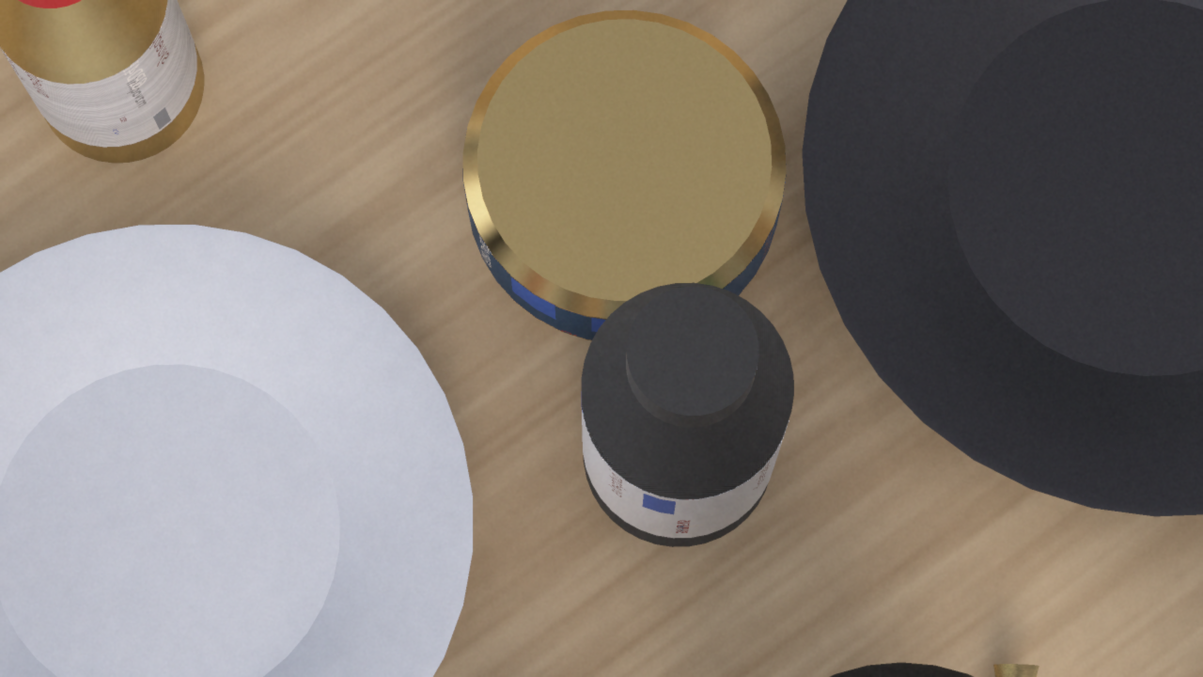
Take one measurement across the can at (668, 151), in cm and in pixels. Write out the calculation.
Real size ≈ 8.5 cm
Edges: (469, 213), (778, 118)
Size in pixels = √((778 - 469)² + (213 - 118)²) = 323 px
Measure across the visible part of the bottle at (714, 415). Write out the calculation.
Real size ≈ 4.9 cm
Edges: (582, 415), (789, 415)
Size in pixels = 789 - 582 = 207 px
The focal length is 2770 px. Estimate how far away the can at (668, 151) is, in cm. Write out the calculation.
Depth = focal length · real size / size in pixels = 2770 · 8.5 / 323 = 72.9 cm
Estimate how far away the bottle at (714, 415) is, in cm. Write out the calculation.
Depth = focal length · real size / size in pixels = 2770 · 4.9 / 207 = 65.6 cm
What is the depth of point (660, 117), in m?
0.73
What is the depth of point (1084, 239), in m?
0.75
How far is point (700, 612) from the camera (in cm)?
73.1
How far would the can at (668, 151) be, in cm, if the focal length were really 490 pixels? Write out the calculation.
Depth = focal length · real size / size in pixels = 490 · 8.5 / 323 = 12.9 cm
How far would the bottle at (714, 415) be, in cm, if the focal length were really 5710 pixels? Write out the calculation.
Depth = focal length · real size / size in pixels = 5710 · 4.9 / 207 = 135.2 cm
